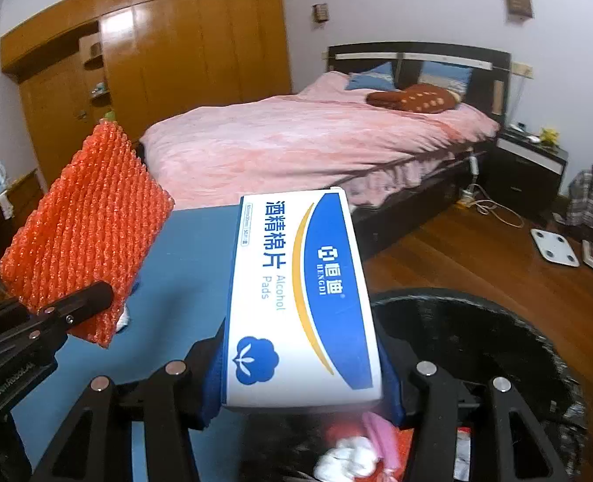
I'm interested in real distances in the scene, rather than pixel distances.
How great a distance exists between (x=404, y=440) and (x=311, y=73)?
137.46 inches

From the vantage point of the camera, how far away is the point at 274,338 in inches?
3.49

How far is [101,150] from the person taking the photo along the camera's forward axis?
14.4 centimetres

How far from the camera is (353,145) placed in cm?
86.4

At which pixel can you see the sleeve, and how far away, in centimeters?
[84,236], 13.2 centimeters

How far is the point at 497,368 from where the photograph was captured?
0.759 ft

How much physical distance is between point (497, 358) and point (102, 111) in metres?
3.63

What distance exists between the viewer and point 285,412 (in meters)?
0.08

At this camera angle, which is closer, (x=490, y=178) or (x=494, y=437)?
(x=494, y=437)

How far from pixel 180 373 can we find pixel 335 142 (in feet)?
2.90

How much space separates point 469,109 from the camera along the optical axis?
4.492ft

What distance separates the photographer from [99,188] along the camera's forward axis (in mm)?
144

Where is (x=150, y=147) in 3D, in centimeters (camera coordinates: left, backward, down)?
(70.9, -111.6, -46.1)

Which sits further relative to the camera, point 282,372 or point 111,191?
point 111,191

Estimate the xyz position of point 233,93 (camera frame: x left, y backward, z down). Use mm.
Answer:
(780, -2912, -1825)

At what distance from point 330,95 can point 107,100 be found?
251.4 centimetres

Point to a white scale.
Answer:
[554,246]

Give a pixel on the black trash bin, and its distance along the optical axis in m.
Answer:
(498, 327), 0.240 m

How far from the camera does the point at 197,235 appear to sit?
1.554 feet
